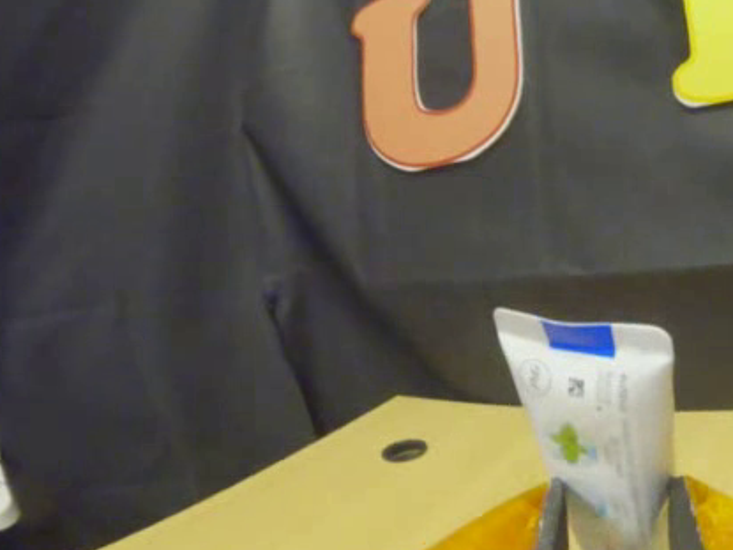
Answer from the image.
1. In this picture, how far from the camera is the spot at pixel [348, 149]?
Approximately 85.0 centimeters
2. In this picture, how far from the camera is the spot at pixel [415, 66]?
Approximately 73.9 centimeters
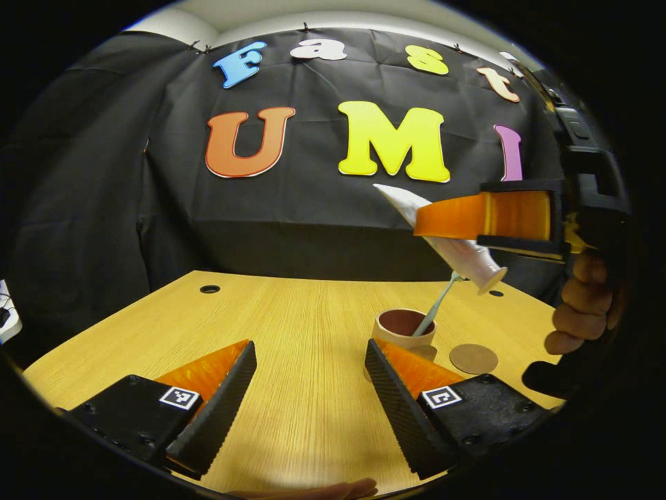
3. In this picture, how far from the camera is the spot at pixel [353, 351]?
Approximately 29.9 centimeters
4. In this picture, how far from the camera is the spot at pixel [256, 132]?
Approximately 55.7 centimeters
